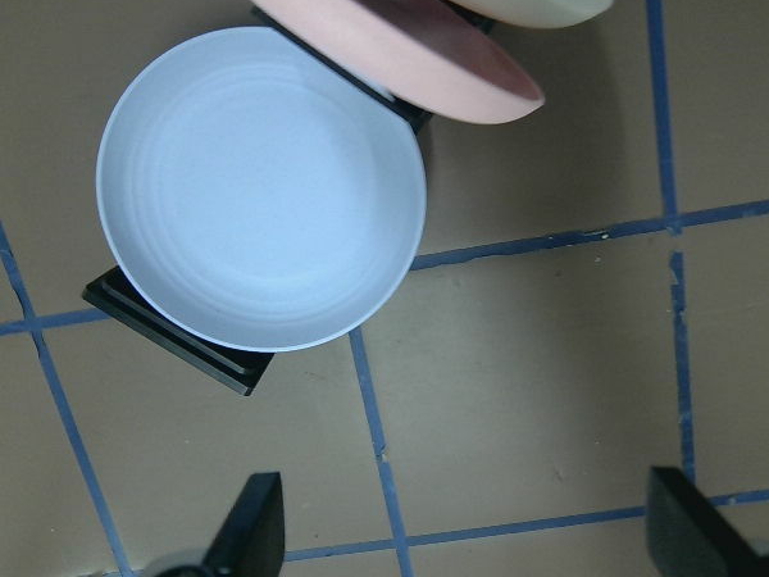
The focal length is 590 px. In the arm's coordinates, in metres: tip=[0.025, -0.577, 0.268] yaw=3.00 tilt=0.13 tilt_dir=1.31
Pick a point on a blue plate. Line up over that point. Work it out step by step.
Blue plate: pixel (263, 186)
Spot straight below the gripper: (438, 258)
Offset right in the image ≈ -0.118 m
Offset up in the image ≈ 0.056 m
Image right, in the arm's axes = (cos(yaw), sin(yaw)) = (cos(3.00), sin(3.00)) = (-0.990, 0.141)
Image up, in the arm's axes = (-sin(yaw), cos(yaw)) = (-0.141, -0.990)
Move = offset right × image right + offset up × image up = -0.118 × (-0.990, 0.141) + 0.056 × (-0.141, -0.990) = (0.109, -0.072) m
New position = tip + move = (0.025, -0.577) + (0.109, -0.072) = (0.134, -0.649) m
Length of the move = √(0.109² + (-0.072)²) = 0.131 m
Lined up already (within 0.02 m)? 0.131 ≥ 0.02, so no
